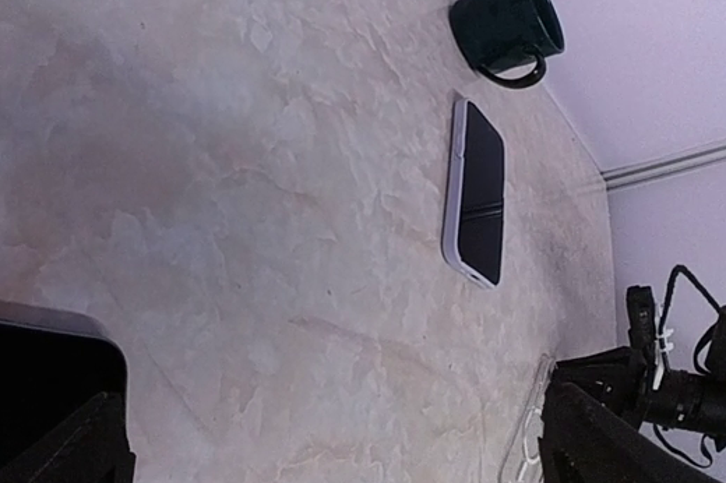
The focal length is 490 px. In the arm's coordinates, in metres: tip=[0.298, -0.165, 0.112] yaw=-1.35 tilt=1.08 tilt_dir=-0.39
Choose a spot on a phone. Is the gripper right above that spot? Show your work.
Phone: at (473, 204)
Spot straight below the gripper: (127, 385)
Offset right in the picture ≈ 0.252 m
Offset up in the picture ≈ 0.119 m
Picture right, in the arm's axes = (cos(yaw), sin(yaw)) = (cos(-1.35), sin(-1.35)) = (0.219, -0.976)
Picture up, in the arm's axes = (-sin(yaw), cos(yaw)) = (0.976, 0.219)
Move = offset right * picture right + offset up * picture up = 0.252 * (0.219, -0.976) + 0.119 * (0.976, 0.219) = (0.171, -0.220) m
Goal = tip + move = (0.298, -0.165) + (0.171, -0.220) = (0.469, -0.385) m
Distance to move = sqrt(0.171^2 + (-0.220)^2) = 0.279 m
Lined up (within 0.02 m)? 0.279 >= 0.02, so no
